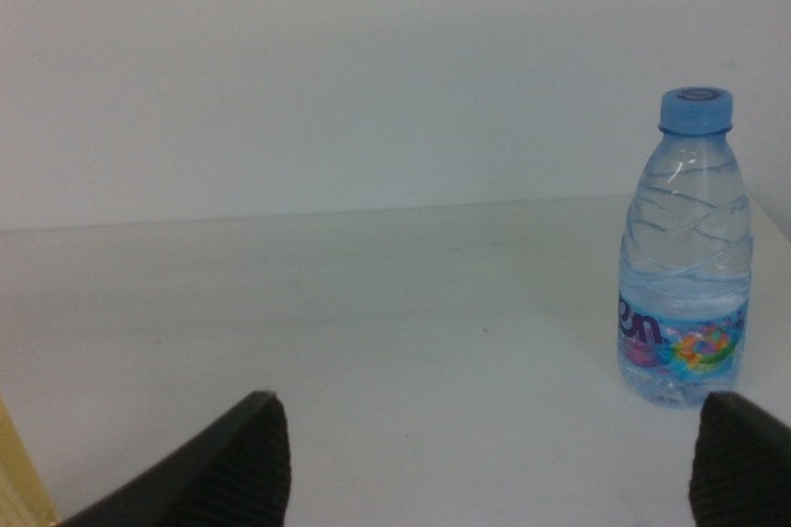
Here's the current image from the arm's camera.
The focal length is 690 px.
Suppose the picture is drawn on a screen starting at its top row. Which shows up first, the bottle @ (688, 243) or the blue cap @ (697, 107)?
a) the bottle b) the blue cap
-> b)
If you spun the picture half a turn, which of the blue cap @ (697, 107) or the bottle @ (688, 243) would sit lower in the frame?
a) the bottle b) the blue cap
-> b)
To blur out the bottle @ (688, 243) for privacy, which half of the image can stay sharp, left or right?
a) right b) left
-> b)
